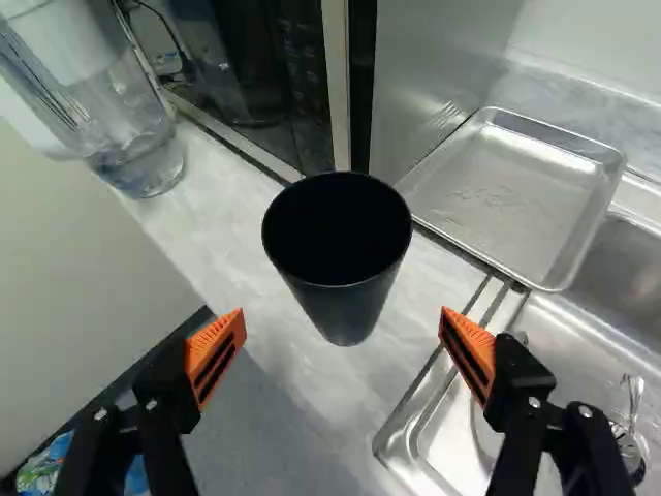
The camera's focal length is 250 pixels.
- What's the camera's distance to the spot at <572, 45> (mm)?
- Approximately 361 mm
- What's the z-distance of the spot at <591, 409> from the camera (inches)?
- Approximately 4.0 in
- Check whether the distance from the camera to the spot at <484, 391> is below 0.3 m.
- Yes
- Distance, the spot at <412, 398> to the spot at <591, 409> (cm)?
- Approximately 16.4 cm
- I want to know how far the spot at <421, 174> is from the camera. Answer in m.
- Approximately 0.382 m
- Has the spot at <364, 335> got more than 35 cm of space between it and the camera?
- No
